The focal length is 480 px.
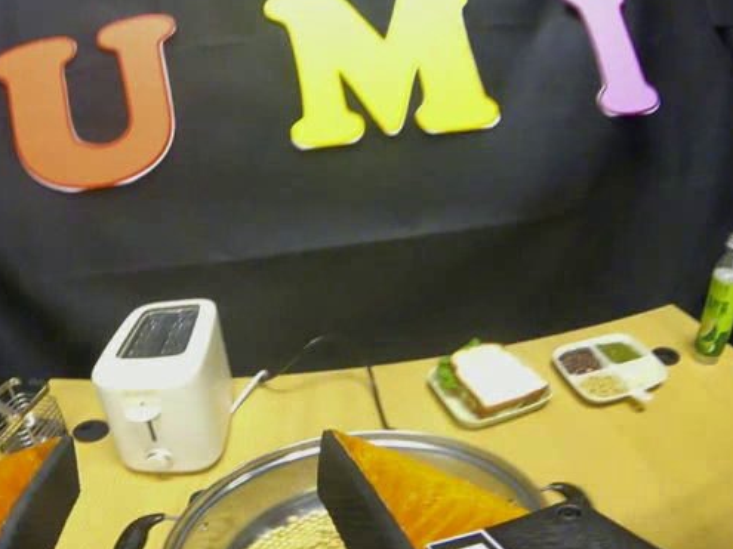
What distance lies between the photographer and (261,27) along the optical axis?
600 mm

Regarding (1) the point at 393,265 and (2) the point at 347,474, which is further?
(1) the point at 393,265

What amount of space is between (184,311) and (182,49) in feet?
1.42

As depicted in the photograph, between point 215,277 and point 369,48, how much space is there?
0.47 meters

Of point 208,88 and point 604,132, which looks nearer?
point 208,88

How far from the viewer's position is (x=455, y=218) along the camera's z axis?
73.9 cm

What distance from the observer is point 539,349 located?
715 mm

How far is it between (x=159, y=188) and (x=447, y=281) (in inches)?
18.86

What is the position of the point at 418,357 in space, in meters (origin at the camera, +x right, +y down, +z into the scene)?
(0.094, 0.158, 0.798)

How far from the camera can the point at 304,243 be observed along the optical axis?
70.0 centimetres

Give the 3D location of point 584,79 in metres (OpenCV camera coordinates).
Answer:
(0.420, -0.363, 0.718)

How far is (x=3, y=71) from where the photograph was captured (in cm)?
49.6

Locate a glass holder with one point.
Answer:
[19, 413]

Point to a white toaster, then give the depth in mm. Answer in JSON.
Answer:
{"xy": [163, 384], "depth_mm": 414}

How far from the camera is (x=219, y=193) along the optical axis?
651 millimetres

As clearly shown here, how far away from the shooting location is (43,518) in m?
0.09

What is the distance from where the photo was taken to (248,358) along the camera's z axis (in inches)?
28.92

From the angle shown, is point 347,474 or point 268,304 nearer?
point 347,474

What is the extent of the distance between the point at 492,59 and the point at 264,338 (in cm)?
63.2
